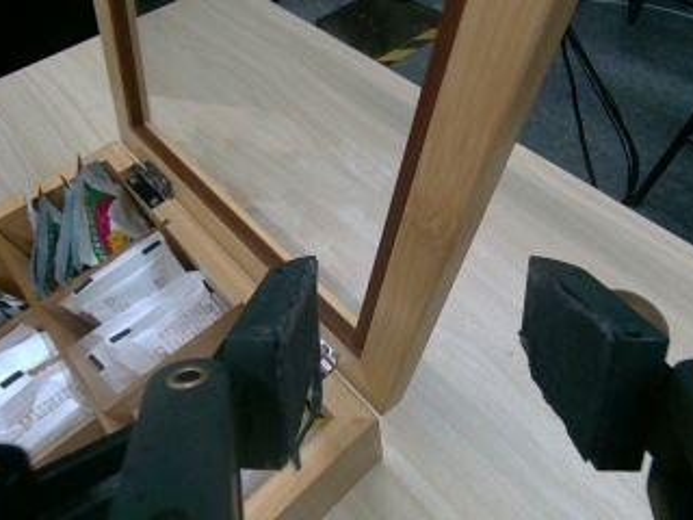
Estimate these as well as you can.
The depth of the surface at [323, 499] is 21 centimeters.
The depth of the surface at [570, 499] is 23 centimeters.
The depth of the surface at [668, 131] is 123 centimeters.
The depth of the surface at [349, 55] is 14 centimeters.
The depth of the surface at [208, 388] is 7 centimeters.
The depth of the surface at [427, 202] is 13 centimeters.
